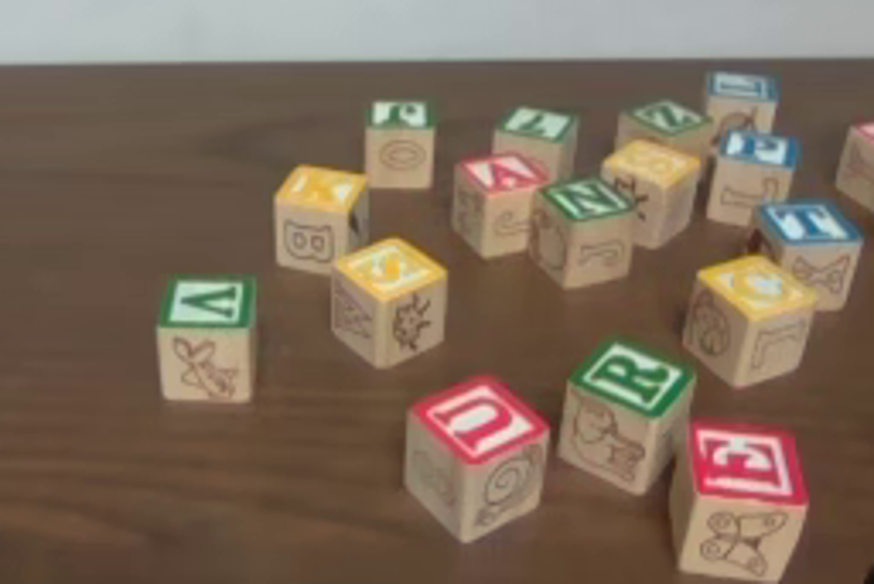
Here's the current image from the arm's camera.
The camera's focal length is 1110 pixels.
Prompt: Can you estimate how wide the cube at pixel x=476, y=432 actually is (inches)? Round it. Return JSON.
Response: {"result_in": 2}

